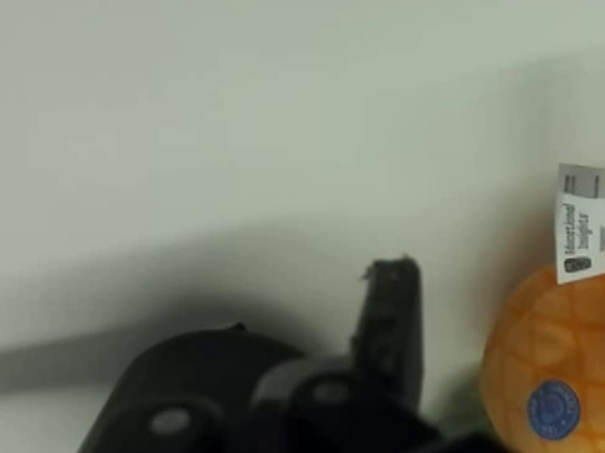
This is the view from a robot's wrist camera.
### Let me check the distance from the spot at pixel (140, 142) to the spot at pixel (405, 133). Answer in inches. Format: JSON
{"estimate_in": 3.9}

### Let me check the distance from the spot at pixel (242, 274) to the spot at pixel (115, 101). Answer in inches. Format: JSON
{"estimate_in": 3.4}

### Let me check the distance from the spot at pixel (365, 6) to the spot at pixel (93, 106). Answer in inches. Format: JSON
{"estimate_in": 4.2}

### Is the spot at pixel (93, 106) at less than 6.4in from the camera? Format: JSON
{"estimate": false}

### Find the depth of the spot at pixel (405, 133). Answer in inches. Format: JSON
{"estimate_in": 13.8}

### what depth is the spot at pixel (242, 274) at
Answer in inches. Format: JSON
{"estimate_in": 15.5}

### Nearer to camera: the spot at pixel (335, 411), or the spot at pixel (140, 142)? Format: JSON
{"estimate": "spot at pixel (335, 411)"}

